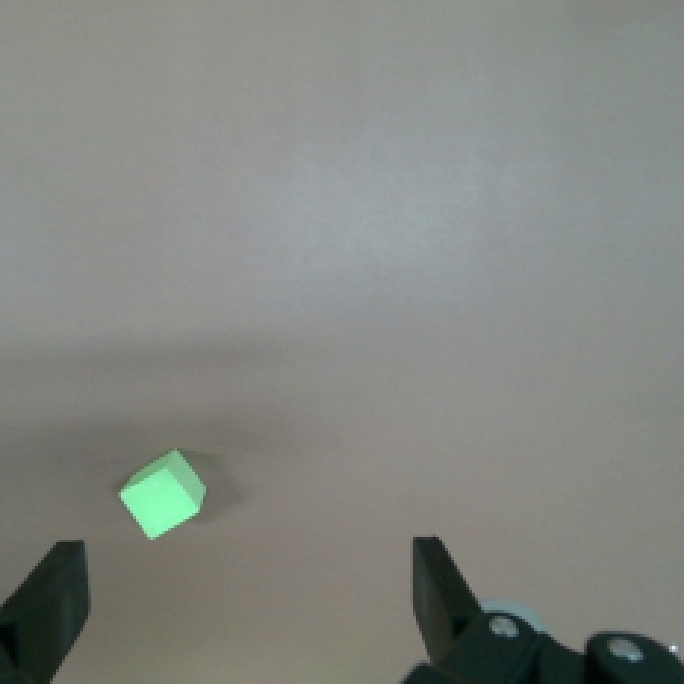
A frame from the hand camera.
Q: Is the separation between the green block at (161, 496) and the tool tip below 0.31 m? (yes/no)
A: no
